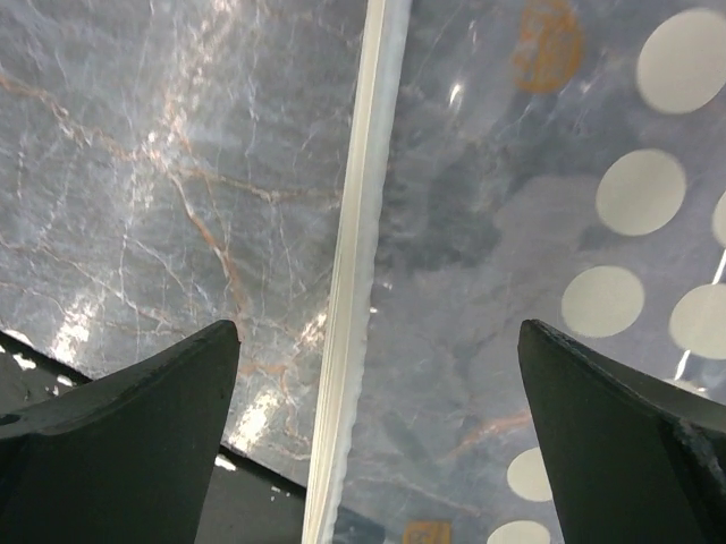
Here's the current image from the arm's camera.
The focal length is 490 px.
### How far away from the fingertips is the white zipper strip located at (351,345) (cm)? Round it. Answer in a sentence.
The gap from the gripper tips to the white zipper strip is around 4 cm.

